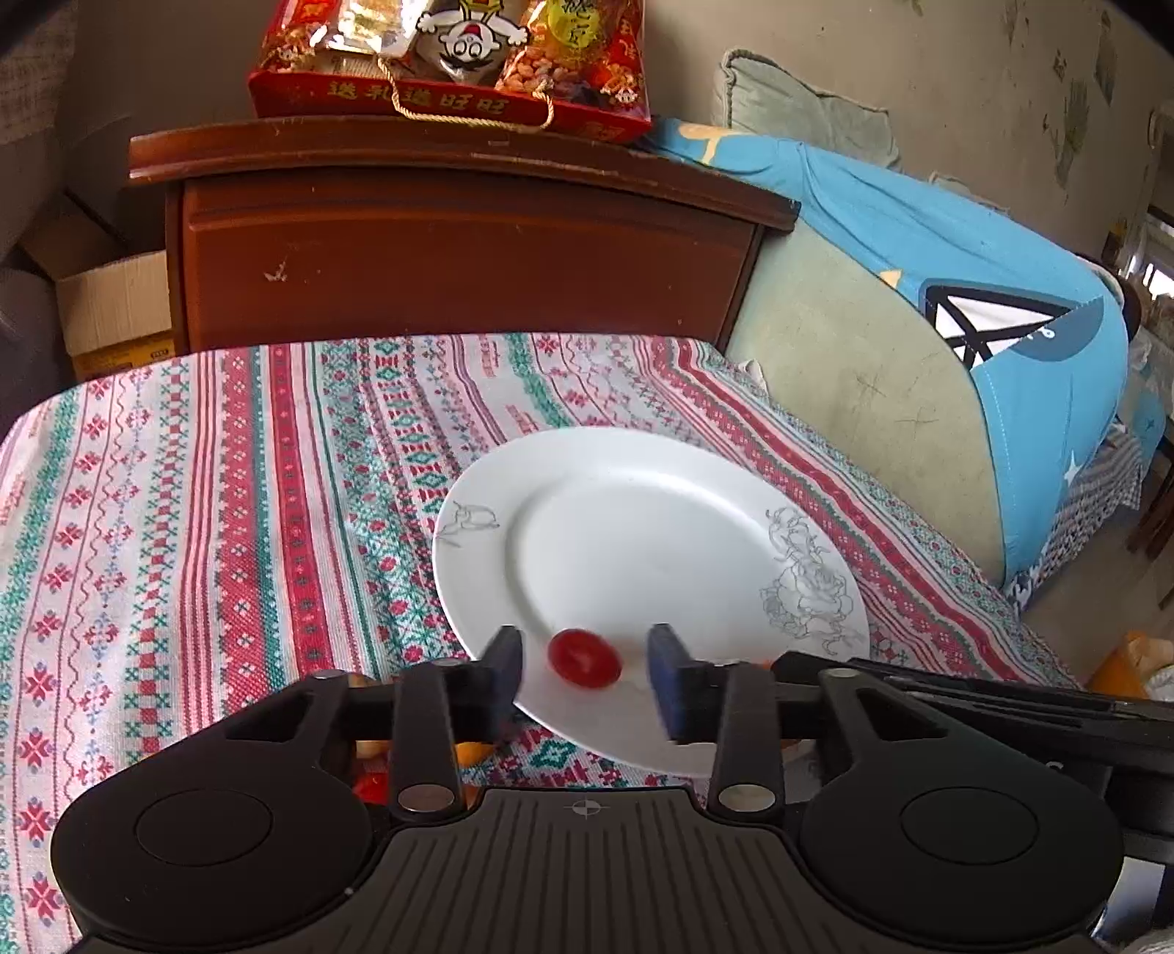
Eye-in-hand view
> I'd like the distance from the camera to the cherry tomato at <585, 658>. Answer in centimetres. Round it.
~19 centimetres
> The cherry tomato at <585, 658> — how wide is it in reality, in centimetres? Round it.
~2 centimetres
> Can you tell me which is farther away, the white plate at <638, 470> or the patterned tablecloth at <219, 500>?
The white plate
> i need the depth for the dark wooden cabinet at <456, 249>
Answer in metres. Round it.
~0.32 metres
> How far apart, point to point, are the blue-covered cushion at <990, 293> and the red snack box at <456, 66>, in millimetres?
~479 millimetres
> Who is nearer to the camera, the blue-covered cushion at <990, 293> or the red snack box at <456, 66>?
The blue-covered cushion
